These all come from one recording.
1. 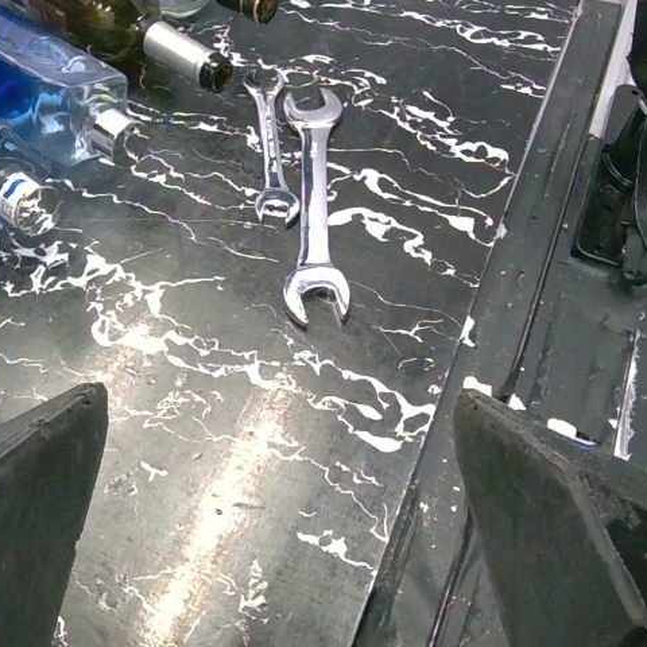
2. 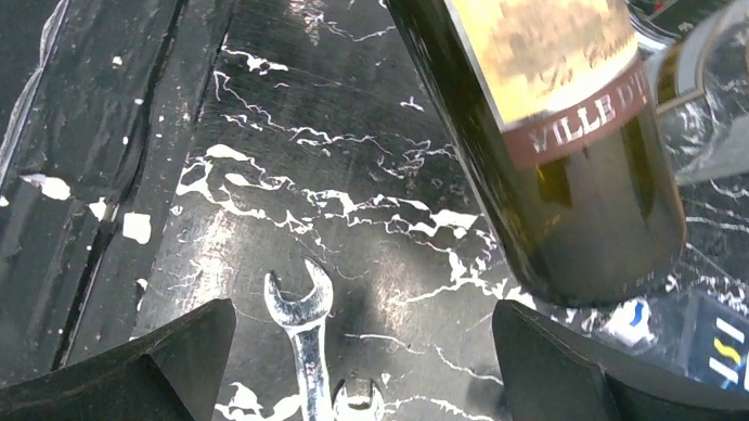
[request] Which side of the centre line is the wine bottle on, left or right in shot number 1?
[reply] left
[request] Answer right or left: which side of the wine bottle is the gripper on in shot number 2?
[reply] left
